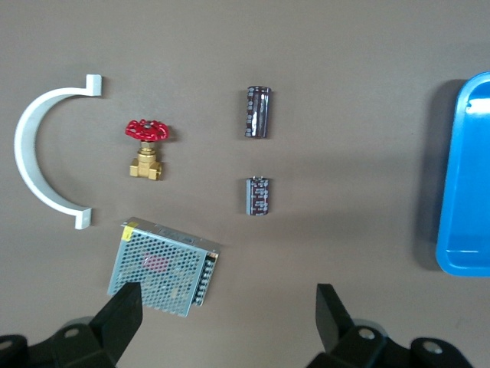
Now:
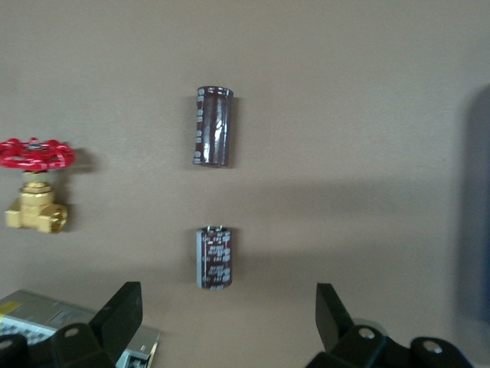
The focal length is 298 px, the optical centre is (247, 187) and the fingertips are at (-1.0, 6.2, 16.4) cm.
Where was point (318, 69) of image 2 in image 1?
[327, 71]
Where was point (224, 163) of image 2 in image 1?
[264, 136]
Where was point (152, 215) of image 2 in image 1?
[216, 169]
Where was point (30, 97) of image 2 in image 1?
[136, 92]
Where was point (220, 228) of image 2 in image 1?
[261, 178]
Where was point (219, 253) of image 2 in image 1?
[261, 193]
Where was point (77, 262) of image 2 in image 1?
[168, 199]
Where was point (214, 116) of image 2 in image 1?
[259, 106]
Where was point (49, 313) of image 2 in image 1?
[155, 229]
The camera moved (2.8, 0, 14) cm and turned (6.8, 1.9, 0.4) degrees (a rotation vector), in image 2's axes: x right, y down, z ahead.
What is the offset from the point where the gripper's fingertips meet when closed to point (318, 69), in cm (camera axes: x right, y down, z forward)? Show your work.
Same point in image 1: (327, 71)
Lens distortion: small
With the camera's turn undone = (327, 71) rotated by (-6.8, -1.9, -0.4) degrees = (313, 110)
Disparity in y = 110 − 69 = 41 px
Pixels from centre = 110 − 187 = -77 px
Depth = (focal length × move down − pixels from centre × move ahead) / disparity = (298 × 0 − (-77) × 14) / 41 = (0 − (-1078)) / 41 = 1078 / 41 = 26.3 cm
Right of the camera = (x − centre x) × depth / focal length = (318 − 247) × 26.3 / 298 = 6.3 cm
Down from the camera = (y − centre y) × depth / focal length = (69 − 187) × 26.3 / 298 = -10.4 cm
Offset = (right, down, depth) − fingertips = (6.3, -10.4, 26.3) − (-1.0, 6.2, 16.4) = (7.3, -16.6, 9.9) cm
Between the fingers? no
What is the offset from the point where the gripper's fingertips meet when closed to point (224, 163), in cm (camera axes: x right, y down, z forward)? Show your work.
Same point in image 1: (264, 136)
Lens distortion: small
With the camera's turn undone = (264, 136) rotated by (-6.8, -1.9, -0.4) degrees = (254, 172)
Disparity in x = 254 − 224 = 30 px
Pixels from centre = 254 − 247 = 7 px
Depth = (focal length × move right − pixels from centre × move ahead) / disparity = (298 × 2.8 − 7 × 14) / 30 = (834.4 − 98) / 30 = 736.4 / 30 = 24.5 cm
Right of the camera = (x − centre x) × depth / focal length = (224 − 247) × 24.5 / 298 = -1.9 cm
Down from the camera = (y − centre y) × depth / focal length = (163 − 187) × 24.5 / 298 = -2.0 cm
Offset = (right, down, depth) − fingertips = (-1.9, -2.0, 24.5) − (-1.0, 6.2, 16.4) = (-0.9, -8.2, 8.1) cm
Between the fingers? no
